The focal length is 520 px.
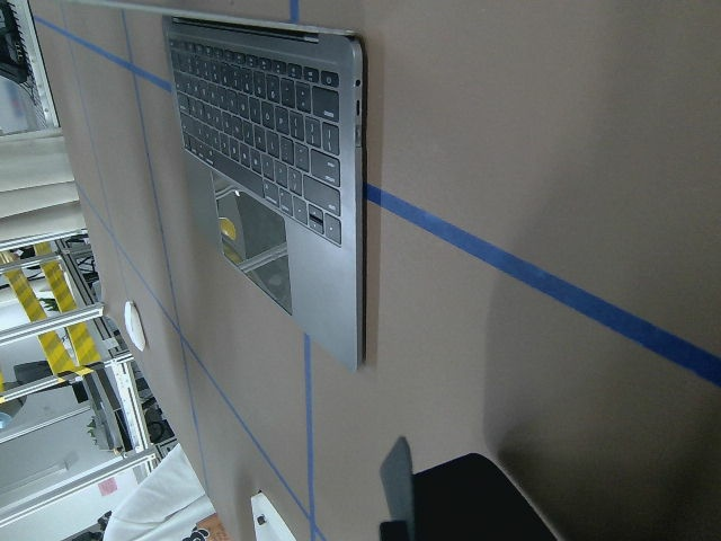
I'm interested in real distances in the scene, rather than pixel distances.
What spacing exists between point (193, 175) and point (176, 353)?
43.9 cm

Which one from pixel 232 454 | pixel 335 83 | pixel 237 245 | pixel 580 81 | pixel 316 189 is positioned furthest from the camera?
pixel 232 454

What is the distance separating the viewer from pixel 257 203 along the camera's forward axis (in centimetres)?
41.5

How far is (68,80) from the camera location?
98.9 centimetres

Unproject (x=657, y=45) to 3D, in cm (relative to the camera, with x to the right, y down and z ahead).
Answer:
(8.8, -6.6, 15.3)

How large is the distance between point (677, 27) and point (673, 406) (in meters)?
0.123

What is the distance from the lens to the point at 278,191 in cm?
37.6

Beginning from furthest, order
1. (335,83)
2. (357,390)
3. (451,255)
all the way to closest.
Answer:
(357,390) > (335,83) > (451,255)

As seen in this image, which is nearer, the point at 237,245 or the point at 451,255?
the point at 451,255

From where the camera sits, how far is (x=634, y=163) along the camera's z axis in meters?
0.168

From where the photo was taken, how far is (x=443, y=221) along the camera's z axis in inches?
9.80

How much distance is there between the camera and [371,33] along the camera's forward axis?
0.835ft

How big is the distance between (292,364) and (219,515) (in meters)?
0.664

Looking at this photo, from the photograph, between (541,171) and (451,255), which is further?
(451,255)

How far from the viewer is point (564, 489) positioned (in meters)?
0.233

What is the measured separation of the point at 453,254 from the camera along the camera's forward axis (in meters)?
0.250

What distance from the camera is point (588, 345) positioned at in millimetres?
202

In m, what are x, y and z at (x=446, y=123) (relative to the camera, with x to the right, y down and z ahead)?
(0.038, -0.064, 0.230)

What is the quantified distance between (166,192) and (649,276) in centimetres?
57.5

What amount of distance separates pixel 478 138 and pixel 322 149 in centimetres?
12.1

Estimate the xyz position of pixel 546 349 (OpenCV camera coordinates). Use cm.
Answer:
(7.8, 3.4, 21.9)

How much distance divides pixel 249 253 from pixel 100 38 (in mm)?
442

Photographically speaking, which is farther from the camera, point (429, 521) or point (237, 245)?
point (237, 245)
